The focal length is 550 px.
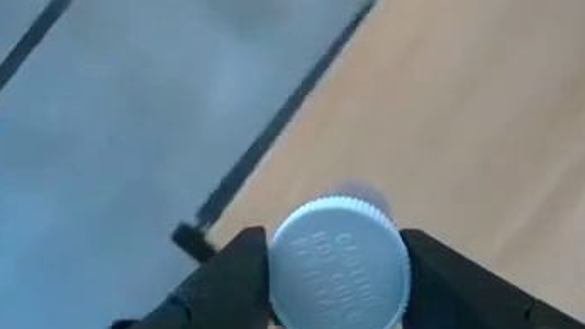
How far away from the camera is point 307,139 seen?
0.994 ft

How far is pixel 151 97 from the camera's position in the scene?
150.2 centimetres

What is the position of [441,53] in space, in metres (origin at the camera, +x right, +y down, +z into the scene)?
(0.081, -0.060, 0.298)

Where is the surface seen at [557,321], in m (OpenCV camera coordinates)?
(0.033, 0.020, 0.069)

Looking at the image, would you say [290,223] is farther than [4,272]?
No

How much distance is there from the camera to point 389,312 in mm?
95

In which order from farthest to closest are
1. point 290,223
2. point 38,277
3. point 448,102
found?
point 38,277 > point 448,102 > point 290,223

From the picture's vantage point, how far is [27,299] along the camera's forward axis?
1.428m

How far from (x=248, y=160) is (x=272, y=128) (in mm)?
101

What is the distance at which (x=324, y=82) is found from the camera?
0.310m

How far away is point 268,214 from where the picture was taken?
296 millimetres

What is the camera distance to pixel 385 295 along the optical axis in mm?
95

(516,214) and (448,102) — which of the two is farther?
(448,102)

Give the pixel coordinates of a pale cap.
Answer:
(339, 275)

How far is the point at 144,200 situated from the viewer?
1.416 m

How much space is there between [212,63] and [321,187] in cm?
124.2

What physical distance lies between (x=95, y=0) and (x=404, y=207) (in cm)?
160.4

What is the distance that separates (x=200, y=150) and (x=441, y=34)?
1.160 m
